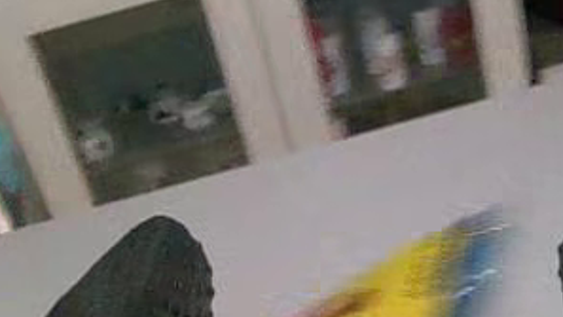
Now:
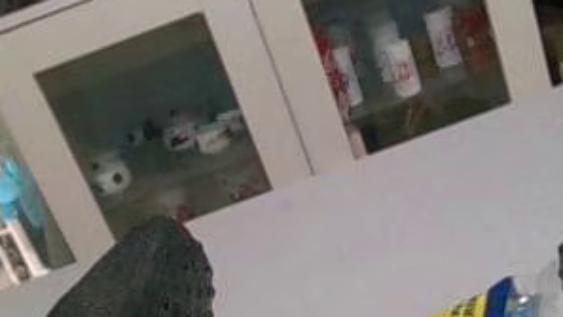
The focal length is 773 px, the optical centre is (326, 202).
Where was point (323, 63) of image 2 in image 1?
[312, 51]
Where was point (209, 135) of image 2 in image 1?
[194, 111]
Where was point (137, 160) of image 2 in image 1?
[121, 130]
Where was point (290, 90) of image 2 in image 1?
[277, 74]
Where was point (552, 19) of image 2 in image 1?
[534, 28]
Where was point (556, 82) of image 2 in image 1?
[534, 84]
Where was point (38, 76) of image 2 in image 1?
[31, 39]
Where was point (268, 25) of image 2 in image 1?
[260, 9]
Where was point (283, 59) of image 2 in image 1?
[272, 43]
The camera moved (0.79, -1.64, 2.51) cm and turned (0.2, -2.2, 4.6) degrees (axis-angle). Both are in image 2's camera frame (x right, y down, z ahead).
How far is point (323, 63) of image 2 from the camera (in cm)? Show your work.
Same point in image 1: (312, 51)
Lens distortion: small
With the camera's turn undone = (312, 51) rotated by (-0.2, 2.2, -4.6) degrees = (330, 54)
Shift in y = 54 - 63 = -9 px, too small to triangulate
Depth by eye ≈ 98.4 cm
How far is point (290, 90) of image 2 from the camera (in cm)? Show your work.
Same point in image 1: (277, 74)
Lens distortion: small
With the camera's turn undone = (277, 74) rotated by (-0.2, 2.2, -4.6) degrees = (297, 80)
Shift in y = 80 - 90 = -10 px
Pixels from centre = 80 - 202 = -122 px
Depth = (focal length × move down - pixels from centre × move ahead) / shift = (773 × (-1.64) - (-122) × 2.51) / (-10) = (-1267.72 - (-306.22)) / (-10) = -961.5 / (-10) = 96.2 cm
